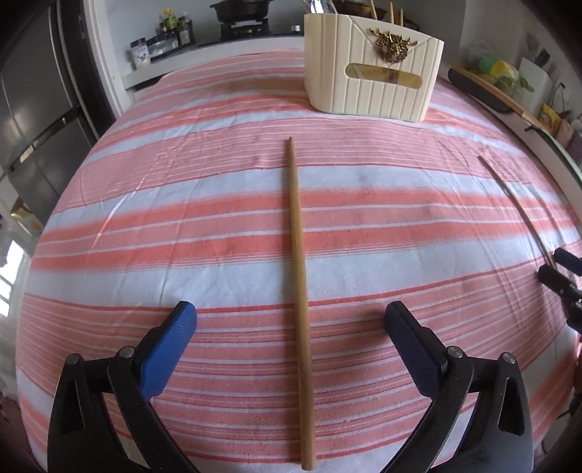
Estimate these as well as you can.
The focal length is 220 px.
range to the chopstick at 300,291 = 113 millimeters
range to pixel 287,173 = 163 millimeters
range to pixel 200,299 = 111 millimeters
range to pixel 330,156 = 175 millimeters
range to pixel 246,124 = 208 millimeters
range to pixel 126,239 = 133 millimeters
